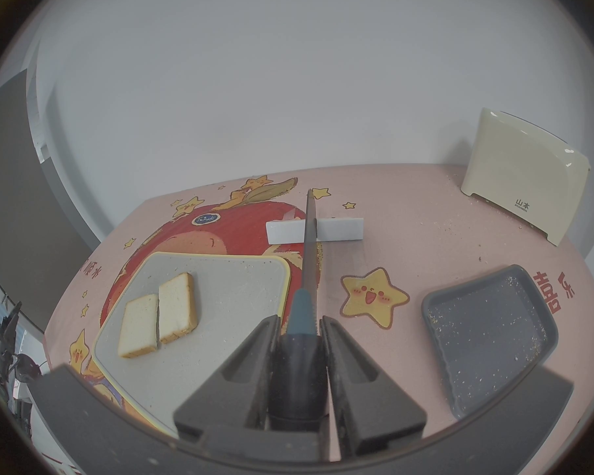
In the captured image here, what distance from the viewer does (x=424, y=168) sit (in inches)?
12.58

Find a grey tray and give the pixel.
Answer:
[489, 332]

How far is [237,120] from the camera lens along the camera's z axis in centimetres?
32.8

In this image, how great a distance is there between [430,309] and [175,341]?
0.235 m

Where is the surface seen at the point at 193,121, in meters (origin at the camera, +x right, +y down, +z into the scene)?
(-0.259, -0.285, 0.329)

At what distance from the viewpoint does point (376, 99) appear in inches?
10.61

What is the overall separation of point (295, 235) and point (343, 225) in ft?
0.191

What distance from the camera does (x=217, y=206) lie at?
328 millimetres

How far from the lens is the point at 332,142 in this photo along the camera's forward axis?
346mm

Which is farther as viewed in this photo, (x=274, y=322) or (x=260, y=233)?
(x=260, y=233)

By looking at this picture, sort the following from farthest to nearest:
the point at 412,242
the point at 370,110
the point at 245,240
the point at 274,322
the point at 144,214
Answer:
the point at 144,214 → the point at 370,110 → the point at 245,240 → the point at 412,242 → the point at 274,322

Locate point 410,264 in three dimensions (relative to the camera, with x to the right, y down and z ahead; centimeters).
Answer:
(11.8, 2.9, 15.7)

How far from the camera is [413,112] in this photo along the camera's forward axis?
269mm

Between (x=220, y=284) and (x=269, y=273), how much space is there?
2.23 inches

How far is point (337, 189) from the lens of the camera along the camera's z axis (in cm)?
29.5

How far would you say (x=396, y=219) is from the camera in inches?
8.35

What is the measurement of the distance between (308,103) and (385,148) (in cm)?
20.0

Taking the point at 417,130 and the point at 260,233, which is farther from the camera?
the point at 417,130
